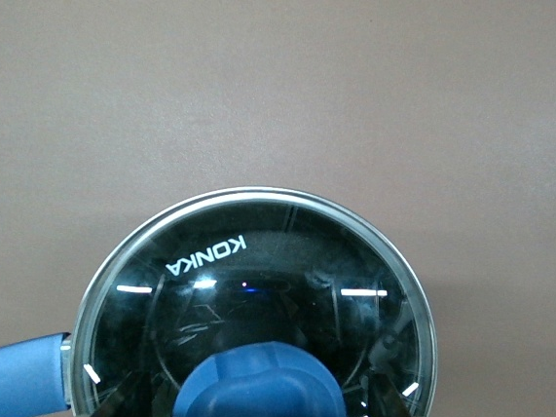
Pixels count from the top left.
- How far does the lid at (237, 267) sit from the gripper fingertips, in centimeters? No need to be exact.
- about 5 centimeters
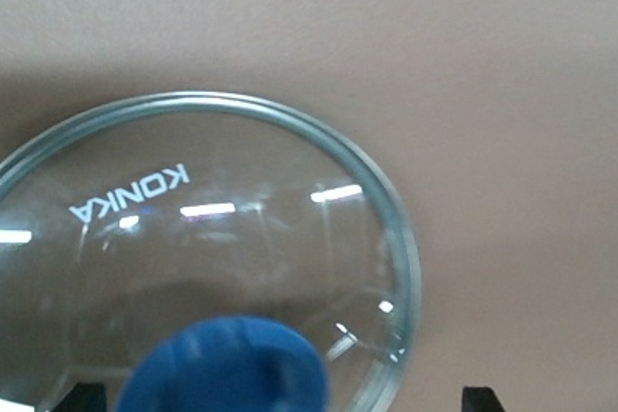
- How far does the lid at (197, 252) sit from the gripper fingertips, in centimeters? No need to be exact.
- about 6 centimeters
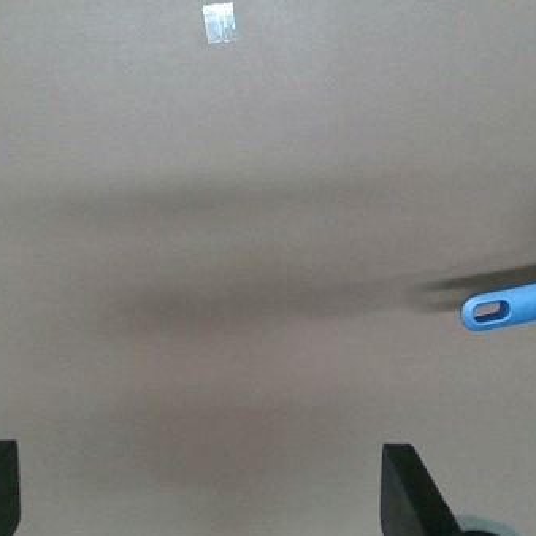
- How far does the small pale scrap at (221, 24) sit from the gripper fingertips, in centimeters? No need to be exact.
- about 40 centimeters
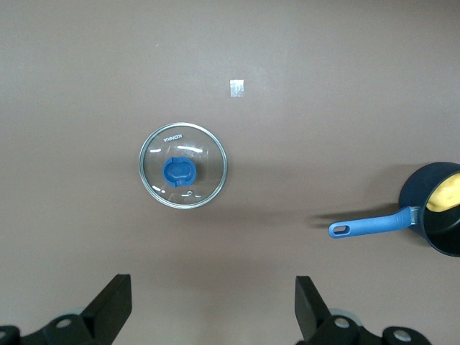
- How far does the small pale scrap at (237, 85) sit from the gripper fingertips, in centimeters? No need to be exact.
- about 42 centimeters
